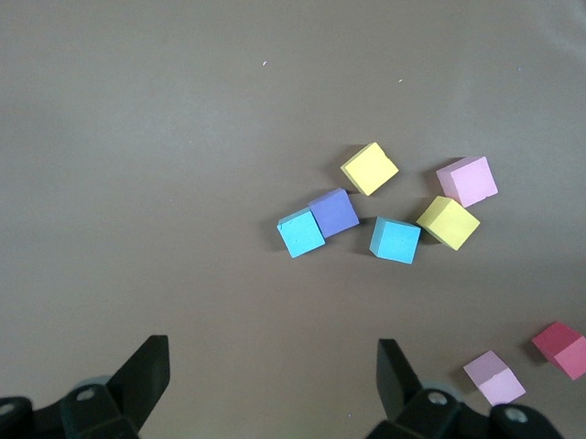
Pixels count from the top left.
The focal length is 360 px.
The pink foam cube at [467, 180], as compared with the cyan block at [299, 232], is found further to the right in the image.
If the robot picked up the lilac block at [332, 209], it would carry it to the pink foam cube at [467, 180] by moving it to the right in the frame.
